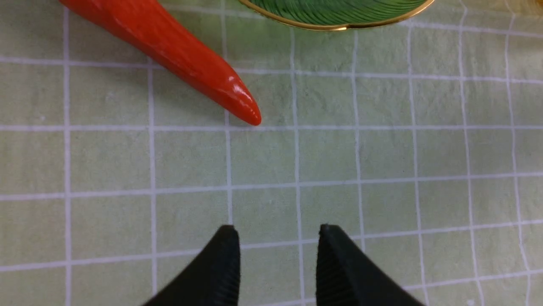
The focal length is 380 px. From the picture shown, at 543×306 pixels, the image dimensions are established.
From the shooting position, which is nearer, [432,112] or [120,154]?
[120,154]

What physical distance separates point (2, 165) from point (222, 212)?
131 millimetres

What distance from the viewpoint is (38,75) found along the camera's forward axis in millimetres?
229

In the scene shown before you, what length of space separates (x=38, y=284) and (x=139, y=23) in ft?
0.527

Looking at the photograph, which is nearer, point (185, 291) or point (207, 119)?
point (185, 291)

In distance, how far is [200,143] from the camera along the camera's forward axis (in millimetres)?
252

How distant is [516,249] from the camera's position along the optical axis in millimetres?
316

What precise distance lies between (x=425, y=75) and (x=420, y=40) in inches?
1.08

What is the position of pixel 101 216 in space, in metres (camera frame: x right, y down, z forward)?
(-0.104, 0.036, 0.233)

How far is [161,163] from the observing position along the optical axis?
0.803 feet

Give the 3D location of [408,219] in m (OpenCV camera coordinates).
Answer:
(0.102, 0.047, 0.291)

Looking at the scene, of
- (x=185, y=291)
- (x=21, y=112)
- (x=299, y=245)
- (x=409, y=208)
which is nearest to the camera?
(x=185, y=291)

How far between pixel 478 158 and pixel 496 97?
0.183ft

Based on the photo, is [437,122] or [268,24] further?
[437,122]

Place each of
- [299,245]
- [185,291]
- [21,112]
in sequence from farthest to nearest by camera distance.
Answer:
[299,245], [21,112], [185,291]

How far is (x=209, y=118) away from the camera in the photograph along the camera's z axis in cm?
25.5

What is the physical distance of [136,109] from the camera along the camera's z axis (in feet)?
0.797

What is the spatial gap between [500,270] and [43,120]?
13.73 inches

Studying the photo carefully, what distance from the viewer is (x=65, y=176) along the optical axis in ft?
0.753

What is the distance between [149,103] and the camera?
0.245m

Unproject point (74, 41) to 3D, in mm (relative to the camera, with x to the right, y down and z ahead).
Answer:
(-122, -71, 236)

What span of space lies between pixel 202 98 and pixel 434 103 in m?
0.182

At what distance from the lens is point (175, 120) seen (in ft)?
0.817
